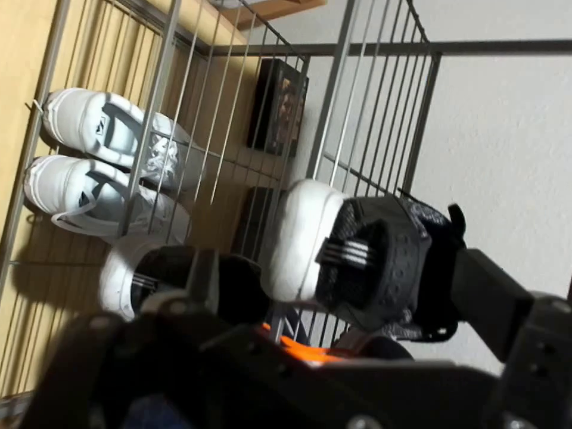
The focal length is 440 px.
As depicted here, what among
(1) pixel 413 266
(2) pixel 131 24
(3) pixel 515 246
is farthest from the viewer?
(3) pixel 515 246

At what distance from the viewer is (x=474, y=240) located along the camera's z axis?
943 millimetres

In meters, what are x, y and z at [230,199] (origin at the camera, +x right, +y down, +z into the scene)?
(-0.126, -0.033, 0.978)

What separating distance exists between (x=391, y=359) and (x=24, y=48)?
0.564m

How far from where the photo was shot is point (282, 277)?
0.860ft

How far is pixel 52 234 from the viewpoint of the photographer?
24.00 inches

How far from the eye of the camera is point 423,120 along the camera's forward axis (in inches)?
23.98

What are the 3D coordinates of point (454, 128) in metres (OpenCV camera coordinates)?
(0.367, -0.187, 0.990)

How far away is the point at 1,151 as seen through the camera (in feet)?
1.732

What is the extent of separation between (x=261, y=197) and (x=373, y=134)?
319 millimetres

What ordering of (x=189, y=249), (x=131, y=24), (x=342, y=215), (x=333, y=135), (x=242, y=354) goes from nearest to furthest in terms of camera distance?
(x=242, y=354)
(x=342, y=215)
(x=189, y=249)
(x=131, y=24)
(x=333, y=135)

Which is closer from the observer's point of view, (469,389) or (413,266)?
(469,389)

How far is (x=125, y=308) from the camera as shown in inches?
15.60

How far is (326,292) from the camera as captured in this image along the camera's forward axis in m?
0.261

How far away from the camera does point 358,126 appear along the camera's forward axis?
1.096 m

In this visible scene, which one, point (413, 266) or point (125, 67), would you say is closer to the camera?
point (413, 266)

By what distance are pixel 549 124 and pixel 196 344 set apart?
995mm

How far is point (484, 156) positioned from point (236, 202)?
1.771 feet

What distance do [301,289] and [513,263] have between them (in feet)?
2.550

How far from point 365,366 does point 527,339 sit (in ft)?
0.114

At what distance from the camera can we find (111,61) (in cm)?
64.2

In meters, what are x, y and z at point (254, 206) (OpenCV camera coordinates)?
(-0.077, -0.019, 1.056)

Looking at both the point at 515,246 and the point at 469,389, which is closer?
the point at 469,389
